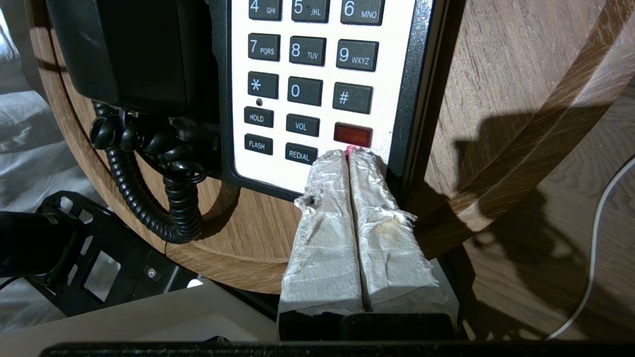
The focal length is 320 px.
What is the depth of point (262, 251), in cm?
20.1
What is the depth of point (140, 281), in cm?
43.0
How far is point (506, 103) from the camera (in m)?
0.133
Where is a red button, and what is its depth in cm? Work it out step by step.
Location: (353, 134)
Edge pixels: (334, 131), (371, 138)
Size in the image = √((371 − 334)² + (138 − 131)²) = 38 px
Actual size ≈ 1.5 cm
Depth = focal length × actual size ÷ size in the image = 320 × 1.5 ÷ 38 = 12.6 cm
